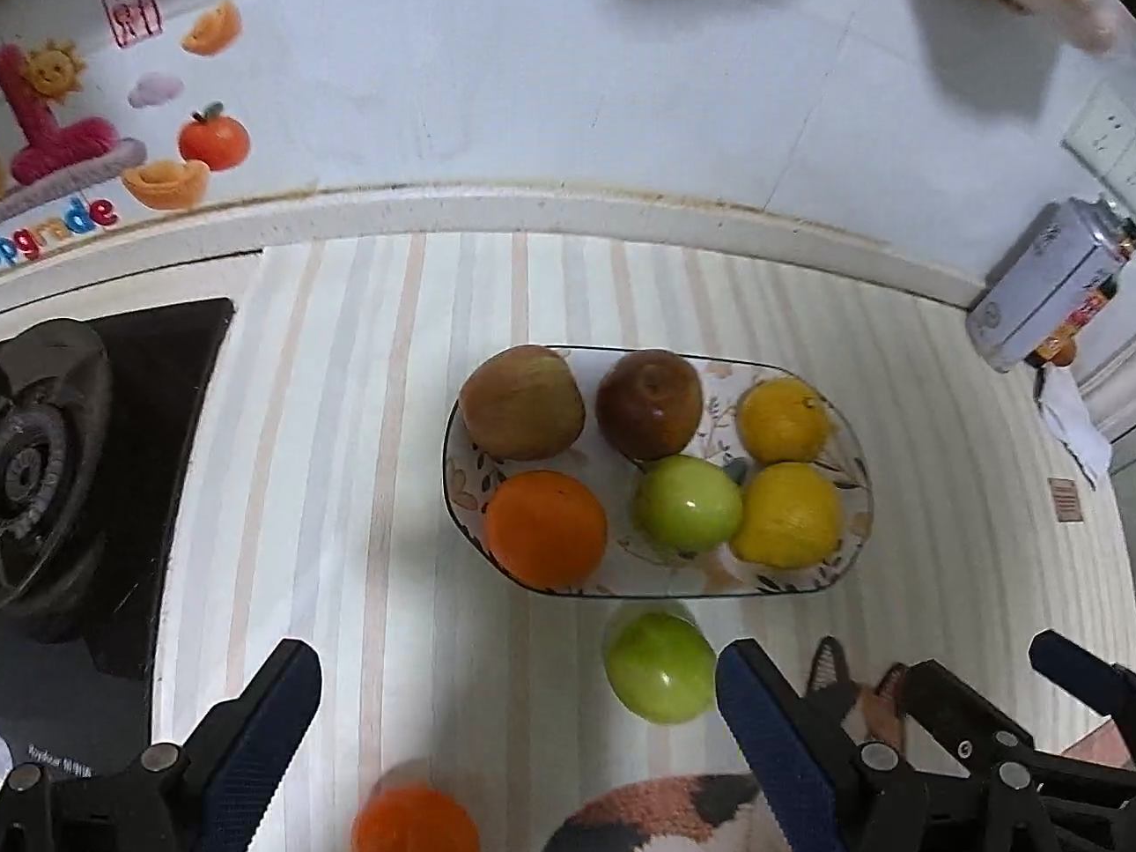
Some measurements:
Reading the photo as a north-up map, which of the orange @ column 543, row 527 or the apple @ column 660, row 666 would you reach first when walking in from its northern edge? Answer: the orange
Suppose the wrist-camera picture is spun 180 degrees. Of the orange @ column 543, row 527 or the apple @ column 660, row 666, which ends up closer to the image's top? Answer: the apple
